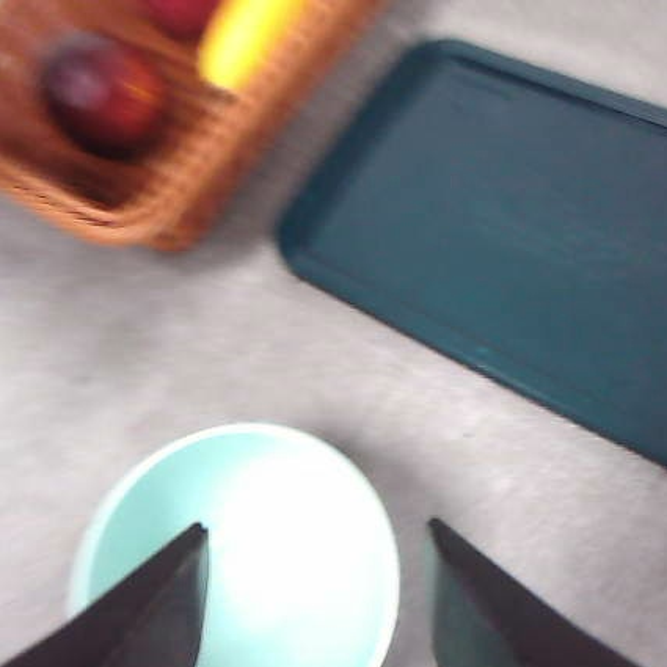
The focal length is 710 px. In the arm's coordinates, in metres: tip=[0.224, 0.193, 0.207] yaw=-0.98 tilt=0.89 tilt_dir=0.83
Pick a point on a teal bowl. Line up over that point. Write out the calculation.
Teal bowl: at (302, 600)
Going straight down, the gripper lands at: (438, 658)
Gap right in the image ~ -0.054 m
Gap up in the image ~ 0.023 m
Image right, in the arm's axes = (cos(yaw), sin(yaw)) = (cos(-0.98), sin(-0.98)) = (0.557, -0.830)
Image up, in the arm's axes = (-sin(yaw), cos(yaw)) = (0.830, 0.557)
Move = gap right * image right + gap up * image up = -0.054 * (0.557, -0.830) + 0.023 * (0.830, 0.557) = (-0.011, 0.058) m
Goal = tip + move = (0.224, 0.193) + (-0.011, 0.058) = (0.213, 0.251) m
Length of the move = sqrt((-0.011)**2 + 0.058**2) = 0.059 m
Lined up already (within 0.02 m)? 0.059 >= 0.02, so no
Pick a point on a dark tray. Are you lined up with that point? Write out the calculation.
Dark tray: at (587, 242)
Going straight down, the gripper lands at: (438, 658)
Gap right in the image ~ 0.083 m
Gap up in the image ~ 0.178 m
Image right, in the arm's axes = (cos(yaw), sin(yaw)) = (cos(-0.98), sin(-0.98)) = (0.557, -0.830)
Image up, in the arm's axes = (-sin(yaw), cos(yaw)) = (0.830, 0.557)
Move = gap right * image right + gap up * image up = 0.083 * (0.557, -0.830) + 0.178 * (0.830, 0.557) = (0.194, 0.030) m
Goal = tip + move = (0.224, 0.193) + (0.194, 0.030) = (0.418, 0.223) m
Length of the move = sqrt(0.194**2 + 0.030**2) = 0.196 m
Lined up (within 0.02 m)? 0.196 >= 0.02, so no
